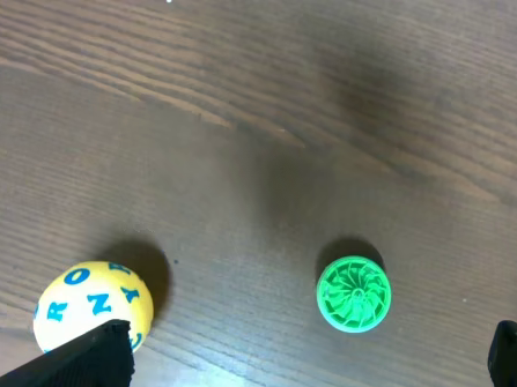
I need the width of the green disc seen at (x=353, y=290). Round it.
2 inches
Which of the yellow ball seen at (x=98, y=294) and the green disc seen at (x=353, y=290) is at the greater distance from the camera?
The green disc
